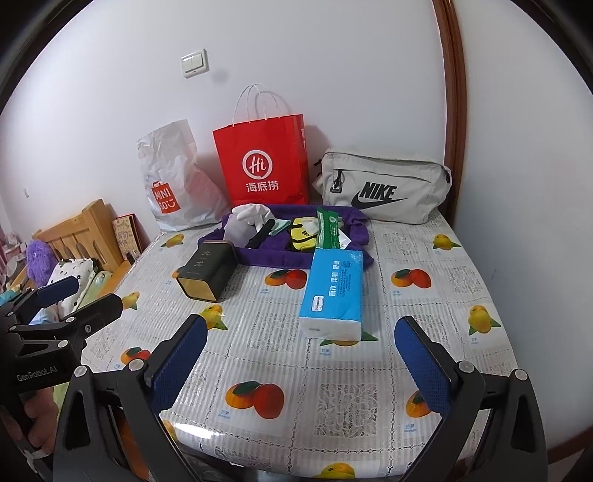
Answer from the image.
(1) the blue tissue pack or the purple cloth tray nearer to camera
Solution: blue tissue pack
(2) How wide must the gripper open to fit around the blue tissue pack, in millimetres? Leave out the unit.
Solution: 85
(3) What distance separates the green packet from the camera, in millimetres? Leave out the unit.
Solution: 469
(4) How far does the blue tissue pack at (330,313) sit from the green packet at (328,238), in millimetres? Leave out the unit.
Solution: 201
